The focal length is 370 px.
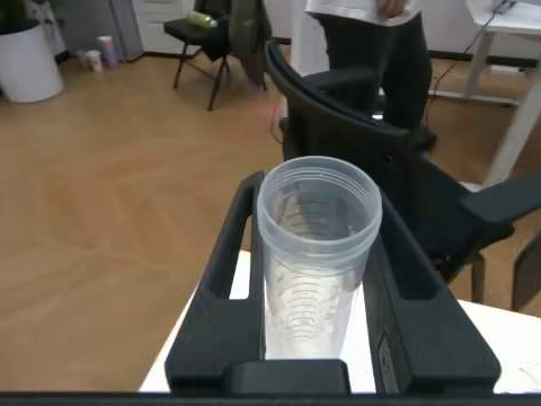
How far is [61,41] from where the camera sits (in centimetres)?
273.3

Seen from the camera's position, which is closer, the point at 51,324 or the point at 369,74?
the point at 369,74

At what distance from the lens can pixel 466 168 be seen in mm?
1722

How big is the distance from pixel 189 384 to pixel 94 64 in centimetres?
300.9

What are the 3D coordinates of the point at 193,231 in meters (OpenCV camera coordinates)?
(-0.301, 0.112, 1.431)

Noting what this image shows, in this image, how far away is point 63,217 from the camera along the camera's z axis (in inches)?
59.74

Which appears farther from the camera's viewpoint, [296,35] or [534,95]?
[296,35]

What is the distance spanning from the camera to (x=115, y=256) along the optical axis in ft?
4.420

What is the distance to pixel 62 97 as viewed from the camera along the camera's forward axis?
233.9 centimetres

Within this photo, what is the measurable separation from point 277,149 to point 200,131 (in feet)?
1.514

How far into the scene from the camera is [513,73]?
98.88 inches

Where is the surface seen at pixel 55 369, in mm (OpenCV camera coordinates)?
(-611, 473, 1040)

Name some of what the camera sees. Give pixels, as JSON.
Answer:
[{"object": "clear tube", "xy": [317, 244]}]

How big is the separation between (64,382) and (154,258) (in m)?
0.461

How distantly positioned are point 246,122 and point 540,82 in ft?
4.427

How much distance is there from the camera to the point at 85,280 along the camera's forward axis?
127.2 cm

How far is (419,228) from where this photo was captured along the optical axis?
0.622 meters
